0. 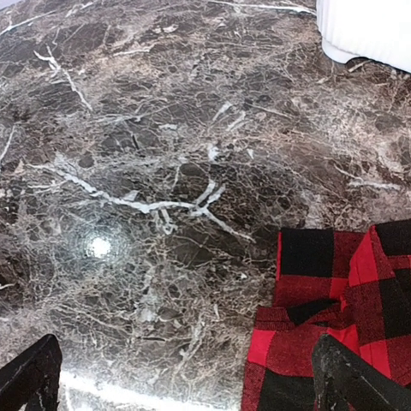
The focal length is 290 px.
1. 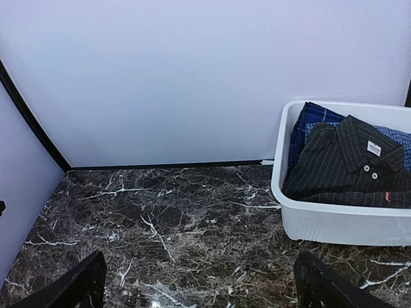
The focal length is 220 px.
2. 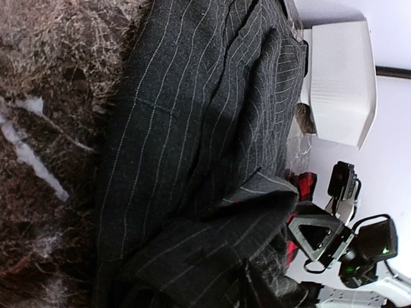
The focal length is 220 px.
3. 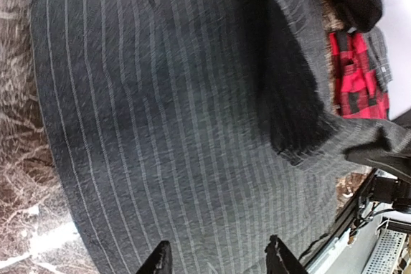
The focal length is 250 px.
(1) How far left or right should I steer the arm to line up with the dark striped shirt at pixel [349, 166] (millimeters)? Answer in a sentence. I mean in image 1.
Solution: The side offset from the fingertips to the dark striped shirt at pixel [349, 166] works out to 275 mm right.
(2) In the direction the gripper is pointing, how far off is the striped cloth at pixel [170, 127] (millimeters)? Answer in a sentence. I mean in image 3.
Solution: The along-axis distance from the fingertips to the striped cloth at pixel [170, 127] works out to 98 mm.
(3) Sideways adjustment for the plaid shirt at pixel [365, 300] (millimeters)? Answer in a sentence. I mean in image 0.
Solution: The off-center distance of the plaid shirt at pixel [365, 300] from the gripper centerline is 111 mm right.
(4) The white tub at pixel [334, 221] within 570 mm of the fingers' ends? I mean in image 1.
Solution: Yes
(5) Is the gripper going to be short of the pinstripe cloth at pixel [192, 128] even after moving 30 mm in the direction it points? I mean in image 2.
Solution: Yes
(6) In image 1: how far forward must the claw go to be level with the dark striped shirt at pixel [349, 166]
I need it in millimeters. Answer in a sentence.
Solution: Measured along the approach axis, the fingertips are short of the dark striped shirt at pixel [349, 166] by 237 mm.
